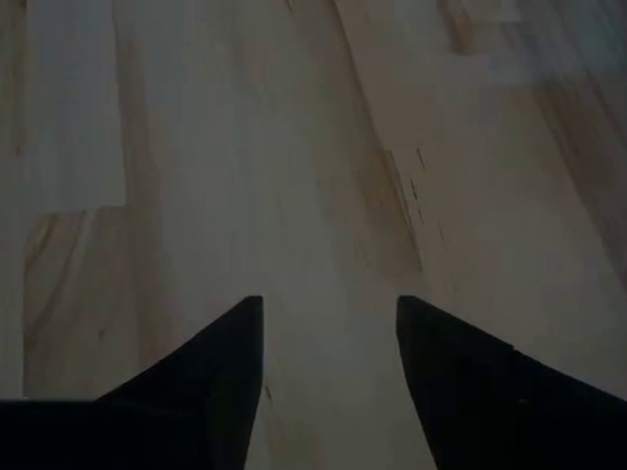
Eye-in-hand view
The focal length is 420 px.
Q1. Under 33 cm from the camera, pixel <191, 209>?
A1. Yes.

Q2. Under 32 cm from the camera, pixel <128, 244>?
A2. Yes.

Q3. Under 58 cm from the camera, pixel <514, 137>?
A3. Yes.

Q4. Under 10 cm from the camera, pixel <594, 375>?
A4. No.

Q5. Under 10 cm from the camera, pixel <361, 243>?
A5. No.

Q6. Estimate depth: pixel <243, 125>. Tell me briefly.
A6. Looking through the camera, pixel <243, 125> is about 23.0 cm away.

